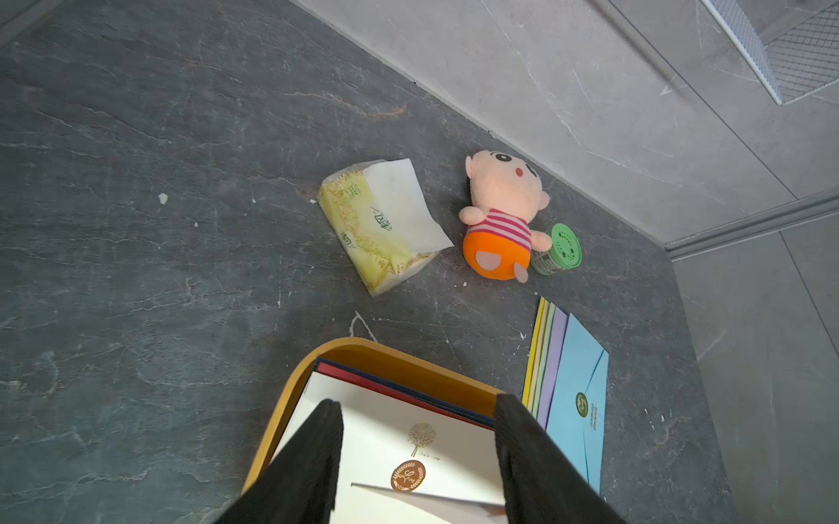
Cropping steadily from the left border, which object starts losing pixels first: the blue envelope or the yellow tissue pack? Answer: The yellow tissue pack
After a pan to centre the green jar that goes twice as far as needed, on which side of centre does the green jar end up, right or left? Answer: Left
Suppose the green jar stays put and the yellow tissue pack gets nudged away from it. Seen from the camera, does the yellow tissue pack slide left or right? Answer: Left
Hit the blue envelope sideways toward the nearest side edge of the frame. Which way is that, right or left? Answer: Right
Holding the gripper still, which way must the plush doll be shifted, left or right as the camera sees it, to end up at the gripper? Answer: Left
